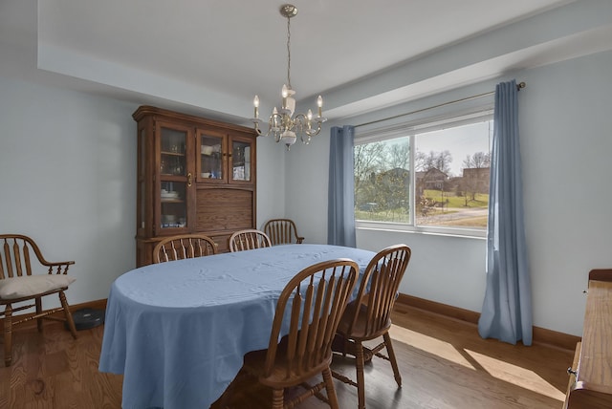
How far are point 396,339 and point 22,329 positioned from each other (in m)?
3.31

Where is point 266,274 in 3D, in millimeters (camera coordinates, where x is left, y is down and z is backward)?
(229, 406, -1681)

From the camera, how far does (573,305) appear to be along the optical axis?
7.39ft

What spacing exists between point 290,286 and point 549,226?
2.37 meters

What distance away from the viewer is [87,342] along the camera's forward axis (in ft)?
7.88

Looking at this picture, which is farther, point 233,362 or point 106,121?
point 106,121

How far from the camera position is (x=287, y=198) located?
15.4 feet

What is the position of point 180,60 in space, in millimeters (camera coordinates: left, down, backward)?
(1175, -1344, -2717)

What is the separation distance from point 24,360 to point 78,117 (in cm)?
221

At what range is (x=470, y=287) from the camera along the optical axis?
2.77 metres

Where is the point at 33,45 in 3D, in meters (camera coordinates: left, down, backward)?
(1.91, -1.12, -2.04)

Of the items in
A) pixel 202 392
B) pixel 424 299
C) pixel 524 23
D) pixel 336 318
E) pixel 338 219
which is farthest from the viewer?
pixel 338 219

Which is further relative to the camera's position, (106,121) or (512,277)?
(106,121)

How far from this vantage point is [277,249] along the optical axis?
2.40 metres

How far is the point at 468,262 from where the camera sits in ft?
9.16

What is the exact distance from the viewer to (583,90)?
7.17ft

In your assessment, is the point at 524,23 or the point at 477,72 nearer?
the point at 524,23

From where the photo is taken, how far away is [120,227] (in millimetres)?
3205

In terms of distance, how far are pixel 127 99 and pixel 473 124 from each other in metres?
3.60

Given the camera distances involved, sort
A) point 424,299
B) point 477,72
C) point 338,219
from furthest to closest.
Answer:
point 338,219 > point 424,299 > point 477,72

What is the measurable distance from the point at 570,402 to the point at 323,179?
3.59 m

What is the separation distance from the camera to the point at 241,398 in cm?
168

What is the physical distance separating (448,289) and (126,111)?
12.9 ft
